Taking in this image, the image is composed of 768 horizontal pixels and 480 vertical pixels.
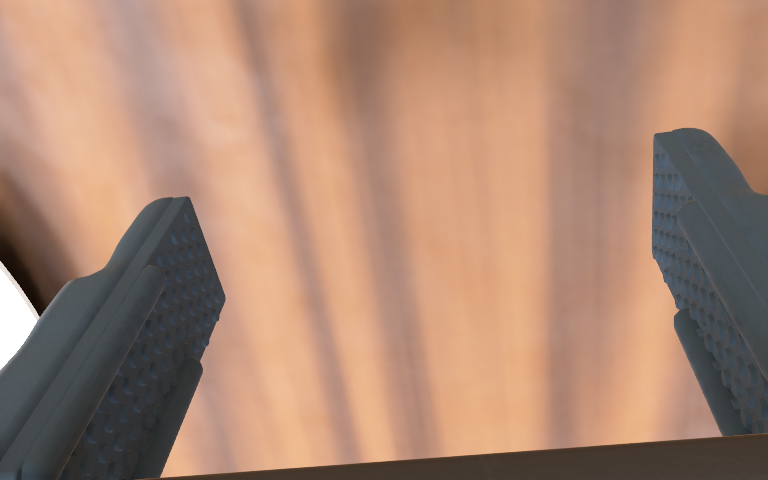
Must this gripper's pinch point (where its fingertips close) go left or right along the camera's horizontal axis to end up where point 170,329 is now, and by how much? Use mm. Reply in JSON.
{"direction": "left", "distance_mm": 49}

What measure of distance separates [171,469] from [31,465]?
8.45 inches

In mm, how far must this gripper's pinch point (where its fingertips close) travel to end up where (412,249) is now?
76

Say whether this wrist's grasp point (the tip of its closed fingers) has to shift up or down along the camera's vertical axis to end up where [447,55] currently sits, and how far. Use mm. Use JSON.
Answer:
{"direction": "up", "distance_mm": 47}

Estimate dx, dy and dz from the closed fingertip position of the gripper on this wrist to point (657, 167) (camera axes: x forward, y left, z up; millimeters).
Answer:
(-17, -44, 10)

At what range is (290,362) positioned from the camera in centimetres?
25.8

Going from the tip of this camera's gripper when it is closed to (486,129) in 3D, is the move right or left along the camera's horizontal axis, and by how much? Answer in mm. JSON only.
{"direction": "right", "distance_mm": 22}

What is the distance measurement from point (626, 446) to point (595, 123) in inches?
6.02

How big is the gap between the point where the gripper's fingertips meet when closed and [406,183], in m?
0.065

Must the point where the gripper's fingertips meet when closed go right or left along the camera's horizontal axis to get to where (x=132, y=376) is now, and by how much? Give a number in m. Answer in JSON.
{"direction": "left", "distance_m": 0.050}

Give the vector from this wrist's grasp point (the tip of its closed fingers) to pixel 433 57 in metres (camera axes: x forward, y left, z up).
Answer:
(0.043, -0.006, 0.046)

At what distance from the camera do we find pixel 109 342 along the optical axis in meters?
0.112

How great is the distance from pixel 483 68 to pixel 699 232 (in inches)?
3.98

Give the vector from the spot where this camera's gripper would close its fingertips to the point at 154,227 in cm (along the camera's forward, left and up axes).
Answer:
(-1.1, 5.3, -0.1)

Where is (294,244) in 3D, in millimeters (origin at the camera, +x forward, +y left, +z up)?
(231, 29, -1)

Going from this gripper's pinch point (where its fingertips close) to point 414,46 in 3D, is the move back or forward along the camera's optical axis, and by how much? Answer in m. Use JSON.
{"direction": "forward", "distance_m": 0.042}

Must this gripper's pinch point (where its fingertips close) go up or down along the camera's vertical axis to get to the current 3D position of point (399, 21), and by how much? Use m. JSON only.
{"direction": "up", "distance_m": 0.055}

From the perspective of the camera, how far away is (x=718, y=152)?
12.7 centimetres

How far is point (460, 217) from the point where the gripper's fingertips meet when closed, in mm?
70

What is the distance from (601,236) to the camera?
222mm
